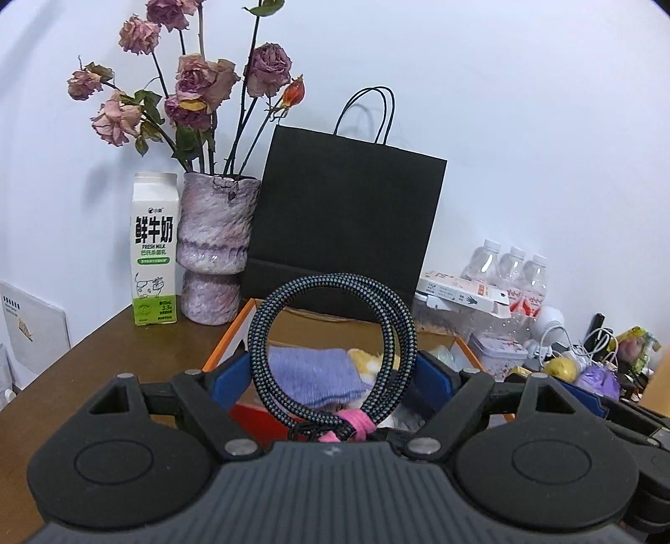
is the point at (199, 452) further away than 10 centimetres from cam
no
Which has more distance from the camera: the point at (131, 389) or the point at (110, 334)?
the point at (110, 334)
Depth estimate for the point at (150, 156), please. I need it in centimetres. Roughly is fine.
50 centimetres
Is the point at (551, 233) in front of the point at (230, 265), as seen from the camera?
no
